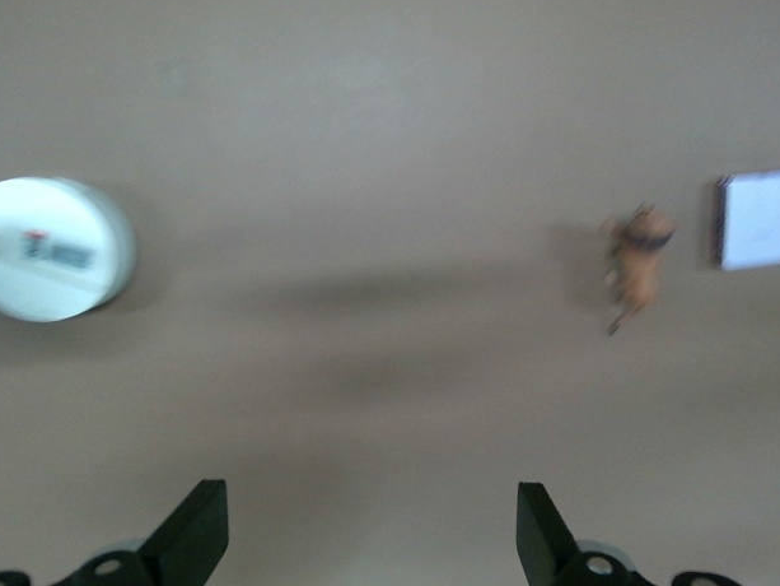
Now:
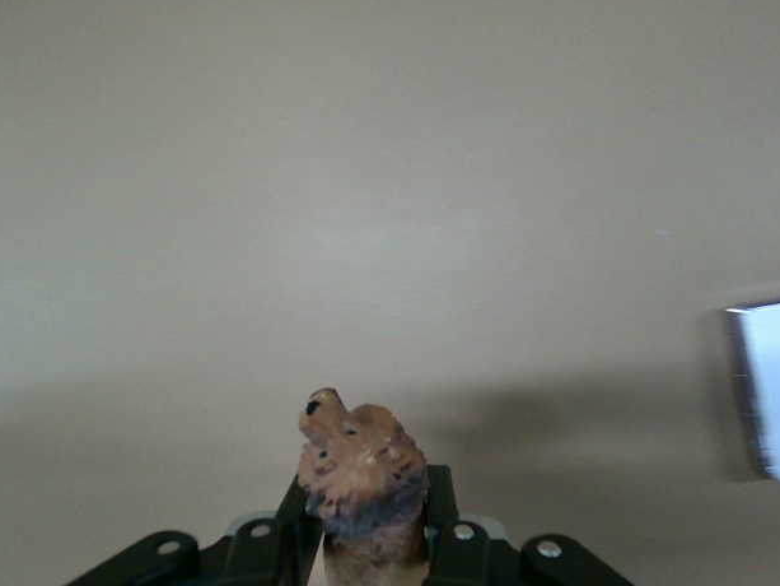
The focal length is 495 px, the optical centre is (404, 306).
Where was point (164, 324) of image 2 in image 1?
[395, 158]
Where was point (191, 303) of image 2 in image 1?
[415, 146]
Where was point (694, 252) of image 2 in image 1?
[707, 141]
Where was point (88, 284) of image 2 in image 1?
[339, 126]
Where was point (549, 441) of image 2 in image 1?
[617, 241]
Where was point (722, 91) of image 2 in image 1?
[741, 46]
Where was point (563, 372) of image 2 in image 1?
[630, 203]
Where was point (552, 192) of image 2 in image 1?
[643, 97]
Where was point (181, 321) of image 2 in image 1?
[407, 157]
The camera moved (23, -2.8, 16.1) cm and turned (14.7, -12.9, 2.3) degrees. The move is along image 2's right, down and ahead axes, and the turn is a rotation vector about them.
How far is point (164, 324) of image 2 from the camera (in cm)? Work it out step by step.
Same point in image 1: (395, 158)
Lens distortion: small
With the camera's turn undone = (395, 158) rotated by (-14.7, 12.9, -2.3) degrees = (503, 286)
Disparity in x = 503 - 164 = 339 px
Pixels from centre = 503 - 404 = 99 px
Depth = (focal length * move right - pixels from centre * move ahead) / disparity = (495 * 23 - 99 * 16.1) / 339 = (11385 - 1593.9) / 339 = 9791.1 / 339 = 28.9 cm
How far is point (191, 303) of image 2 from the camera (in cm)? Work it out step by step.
Same point in image 1: (415, 146)
Lens distortion: small
With the camera's turn undone = (415, 146) rotated by (-14.7, 12.9, -2.3) degrees = (522, 274)
Disparity in x = 522 - 191 = 331 px
Pixels from centre = 522 - 404 = 118 px
Depth = (focal length * move right - pixels from centre * move ahead) / disparity = (495 * 23 - 118 * 16.1) / 331 = (11385 - 1899.8) / 331 = 9485.2 / 331 = 28.7 cm
